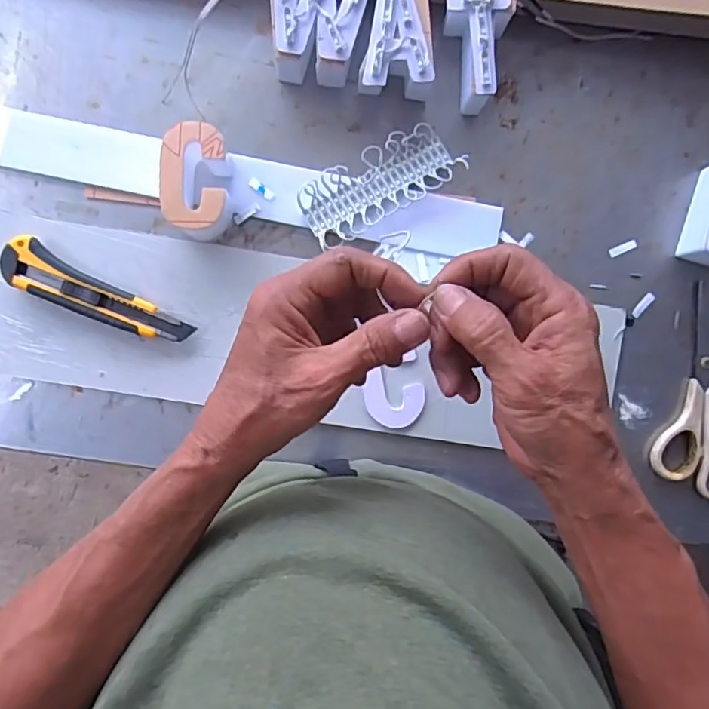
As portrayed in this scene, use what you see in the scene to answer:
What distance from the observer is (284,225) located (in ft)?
1.64

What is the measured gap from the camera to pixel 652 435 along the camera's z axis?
20.40 inches

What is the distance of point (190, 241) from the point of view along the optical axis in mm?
497

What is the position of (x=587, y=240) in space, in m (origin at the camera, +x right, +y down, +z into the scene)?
(0.209, -0.102, 0.511)

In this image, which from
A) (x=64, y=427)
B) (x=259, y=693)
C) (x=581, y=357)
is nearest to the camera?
(x=259, y=693)

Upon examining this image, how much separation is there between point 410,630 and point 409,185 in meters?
0.36

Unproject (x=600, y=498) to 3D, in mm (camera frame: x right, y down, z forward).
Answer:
(122, 72, 284)

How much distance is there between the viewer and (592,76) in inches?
20.09

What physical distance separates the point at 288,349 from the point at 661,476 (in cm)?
39.6

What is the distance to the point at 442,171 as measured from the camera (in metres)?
0.50

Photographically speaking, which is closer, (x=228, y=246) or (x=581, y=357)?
(x=581, y=357)

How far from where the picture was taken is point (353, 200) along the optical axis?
489 millimetres

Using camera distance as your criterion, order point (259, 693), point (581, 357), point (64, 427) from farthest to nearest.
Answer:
1. point (64, 427)
2. point (581, 357)
3. point (259, 693)

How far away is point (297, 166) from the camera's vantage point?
1.624 feet

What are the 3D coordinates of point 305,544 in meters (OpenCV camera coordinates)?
(-0.025, 0.096, 0.286)

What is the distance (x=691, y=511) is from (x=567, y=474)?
1.043ft

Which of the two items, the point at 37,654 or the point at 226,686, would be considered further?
the point at 37,654

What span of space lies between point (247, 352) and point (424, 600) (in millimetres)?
147

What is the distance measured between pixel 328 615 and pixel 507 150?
416 millimetres

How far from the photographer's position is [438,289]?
0.29 m

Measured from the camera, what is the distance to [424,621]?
0.27m

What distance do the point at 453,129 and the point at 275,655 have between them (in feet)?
1.43
